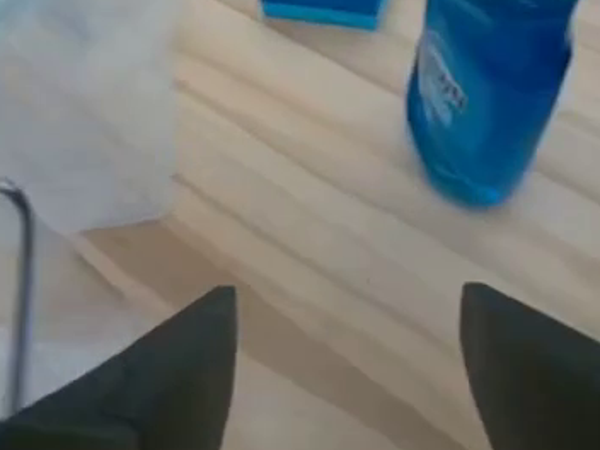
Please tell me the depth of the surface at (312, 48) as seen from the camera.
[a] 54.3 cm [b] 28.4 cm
b
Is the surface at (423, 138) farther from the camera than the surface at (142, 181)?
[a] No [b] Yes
a
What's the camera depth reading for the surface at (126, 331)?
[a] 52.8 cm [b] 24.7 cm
b
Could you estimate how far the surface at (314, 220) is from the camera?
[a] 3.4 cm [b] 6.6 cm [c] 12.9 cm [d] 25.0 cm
d
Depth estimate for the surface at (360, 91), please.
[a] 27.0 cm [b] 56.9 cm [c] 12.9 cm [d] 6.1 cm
a
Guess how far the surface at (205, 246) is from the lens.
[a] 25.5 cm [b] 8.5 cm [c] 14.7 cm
a
